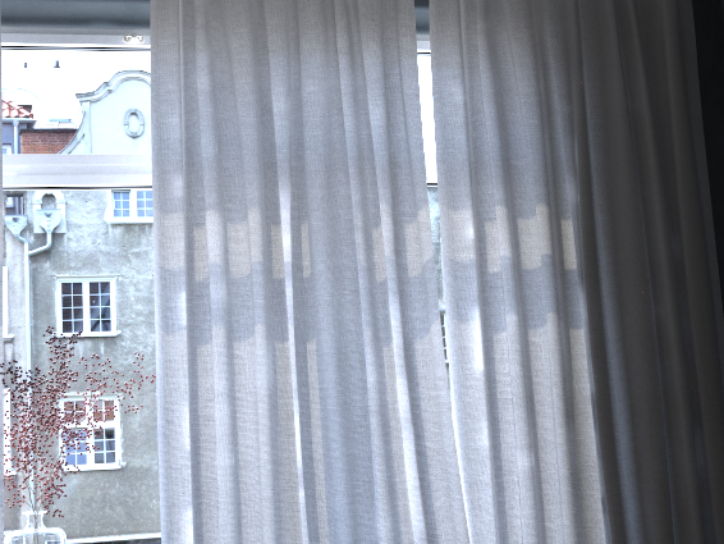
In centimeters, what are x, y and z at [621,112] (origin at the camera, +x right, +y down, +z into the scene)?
(85, -52, 370)

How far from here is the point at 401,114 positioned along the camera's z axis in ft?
11.6

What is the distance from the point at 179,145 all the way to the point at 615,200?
4.62 ft

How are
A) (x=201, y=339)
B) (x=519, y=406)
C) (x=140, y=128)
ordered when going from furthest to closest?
(x=140, y=128) → (x=519, y=406) → (x=201, y=339)

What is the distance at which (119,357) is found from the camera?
367cm

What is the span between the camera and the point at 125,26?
3868 millimetres

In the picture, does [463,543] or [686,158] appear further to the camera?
[686,158]

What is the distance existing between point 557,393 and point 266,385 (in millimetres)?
914

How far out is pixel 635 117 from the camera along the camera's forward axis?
3751 mm

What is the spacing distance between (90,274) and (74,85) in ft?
2.11

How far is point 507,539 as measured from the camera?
3393mm

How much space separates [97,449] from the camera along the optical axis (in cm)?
361

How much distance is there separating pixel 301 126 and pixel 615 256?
1.10m

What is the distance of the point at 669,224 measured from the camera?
12.0ft

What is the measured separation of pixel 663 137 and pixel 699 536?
1.30 meters

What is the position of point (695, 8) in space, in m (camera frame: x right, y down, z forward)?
(1.20, -0.95, 4.07)

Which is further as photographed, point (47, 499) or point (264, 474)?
point (47, 499)

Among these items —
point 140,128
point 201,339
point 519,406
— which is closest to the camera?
point 201,339

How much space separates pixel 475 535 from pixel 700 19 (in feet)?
6.63

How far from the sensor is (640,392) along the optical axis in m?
3.58

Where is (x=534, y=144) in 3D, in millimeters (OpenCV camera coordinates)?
(559, -415, 3675)

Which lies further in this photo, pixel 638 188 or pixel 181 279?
pixel 638 188

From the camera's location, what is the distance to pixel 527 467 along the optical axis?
11.5 feet
